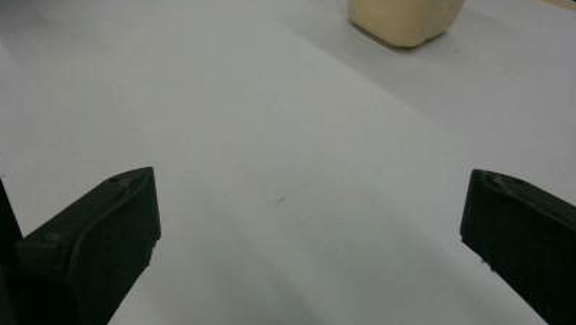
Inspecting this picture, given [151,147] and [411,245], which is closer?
[411,245]

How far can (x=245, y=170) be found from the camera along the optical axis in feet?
0.64

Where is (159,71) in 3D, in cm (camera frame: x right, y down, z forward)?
(-10.5, -7.4, 25.0)

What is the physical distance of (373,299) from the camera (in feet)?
0.49

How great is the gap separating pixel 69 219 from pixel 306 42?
0.26 m

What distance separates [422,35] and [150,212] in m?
0.27

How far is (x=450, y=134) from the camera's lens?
0.714ft

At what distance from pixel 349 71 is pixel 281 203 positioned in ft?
0.45

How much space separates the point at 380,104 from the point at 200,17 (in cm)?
19.6

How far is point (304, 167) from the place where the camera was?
197 millimetres

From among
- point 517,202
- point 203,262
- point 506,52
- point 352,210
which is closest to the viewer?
point 517,202

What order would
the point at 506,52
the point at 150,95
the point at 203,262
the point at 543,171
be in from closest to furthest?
the point at 203,262 → the point at 543,171 → the point at 150,95 → the point at 506,52

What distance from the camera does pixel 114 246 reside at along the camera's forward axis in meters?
0.07

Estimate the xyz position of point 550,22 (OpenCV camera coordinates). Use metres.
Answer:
(0.263, -0.141, 0.315)

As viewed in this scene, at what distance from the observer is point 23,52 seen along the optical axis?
0.852 ft

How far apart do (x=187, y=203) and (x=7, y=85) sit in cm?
18.5

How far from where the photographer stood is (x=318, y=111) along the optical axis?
22.8 centimetres

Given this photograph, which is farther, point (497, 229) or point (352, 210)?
point (352, 210)

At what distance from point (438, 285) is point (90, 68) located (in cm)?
28.9

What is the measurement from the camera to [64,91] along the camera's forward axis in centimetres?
23.2

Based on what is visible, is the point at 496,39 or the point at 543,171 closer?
the point at 543,171

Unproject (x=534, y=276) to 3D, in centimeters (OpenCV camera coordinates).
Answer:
(5.5, 2.6, 7.1)

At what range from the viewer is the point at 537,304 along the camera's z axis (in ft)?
0.23
